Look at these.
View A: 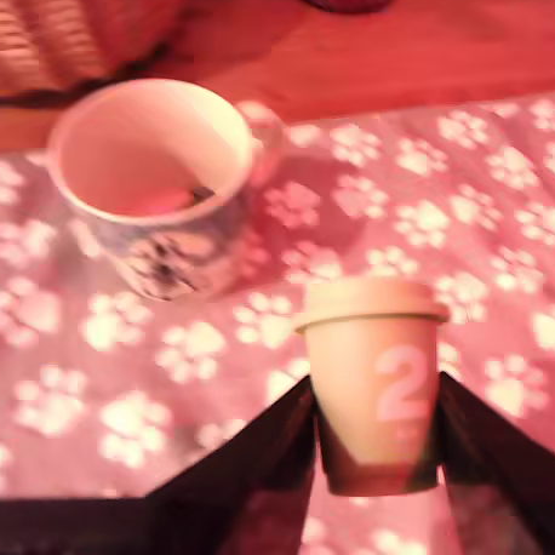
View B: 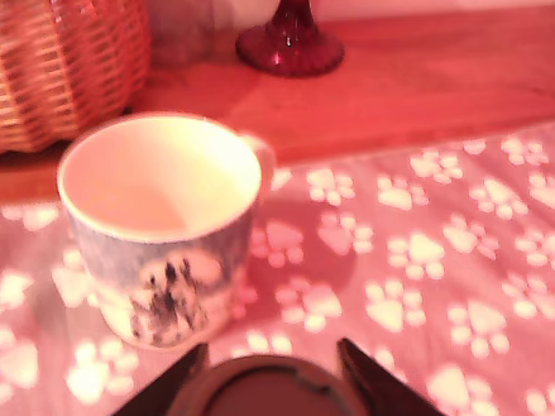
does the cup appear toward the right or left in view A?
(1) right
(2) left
1
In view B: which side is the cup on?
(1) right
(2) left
2
